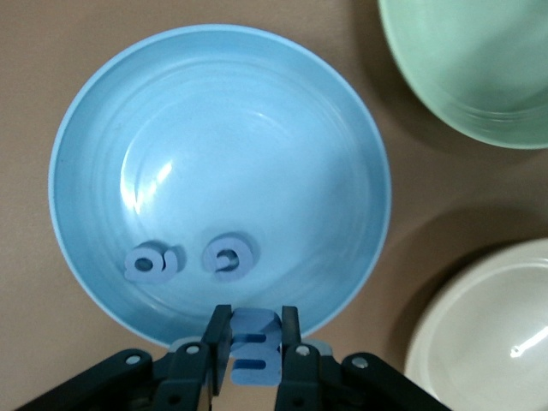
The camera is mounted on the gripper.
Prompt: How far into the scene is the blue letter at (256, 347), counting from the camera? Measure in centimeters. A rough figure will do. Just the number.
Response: 14

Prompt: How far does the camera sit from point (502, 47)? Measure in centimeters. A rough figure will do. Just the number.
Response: 20

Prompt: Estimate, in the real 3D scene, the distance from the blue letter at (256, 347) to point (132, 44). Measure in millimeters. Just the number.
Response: 182

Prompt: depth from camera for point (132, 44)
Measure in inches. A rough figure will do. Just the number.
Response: 8

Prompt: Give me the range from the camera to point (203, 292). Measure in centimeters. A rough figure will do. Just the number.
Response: 23

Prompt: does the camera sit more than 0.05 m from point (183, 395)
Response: Yes

